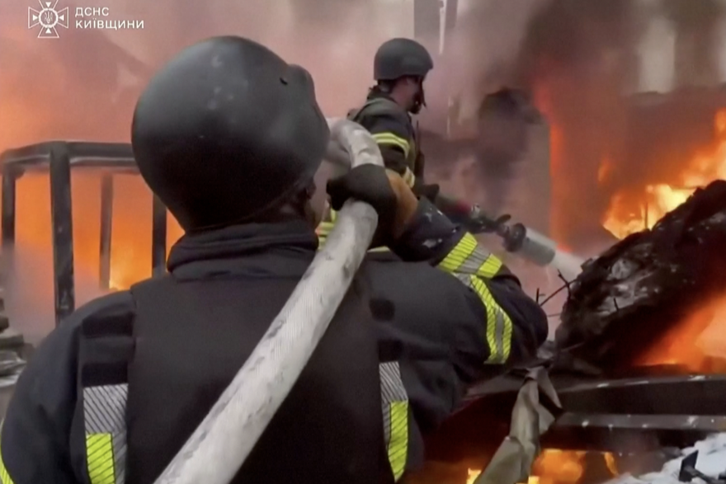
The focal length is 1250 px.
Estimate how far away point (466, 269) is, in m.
1.874
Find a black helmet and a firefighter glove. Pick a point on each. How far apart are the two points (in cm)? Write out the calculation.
Black helmet: pixel (227, 132), depth ~ 170.1 cm
Firefighter glove: pixel (377, 197), depth ~ 184.0 cm
Offset in the image plane ~ 22.2 cm
Depth offset = 184.0 - 170.1 = 13.9 cm
Distance = sqrt(offset in the image plane**2 + depth offset**2) = sqrt(22.2**2 + 13.9**2) = 26.2 cm
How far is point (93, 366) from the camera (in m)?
1.643
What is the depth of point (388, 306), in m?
1.732
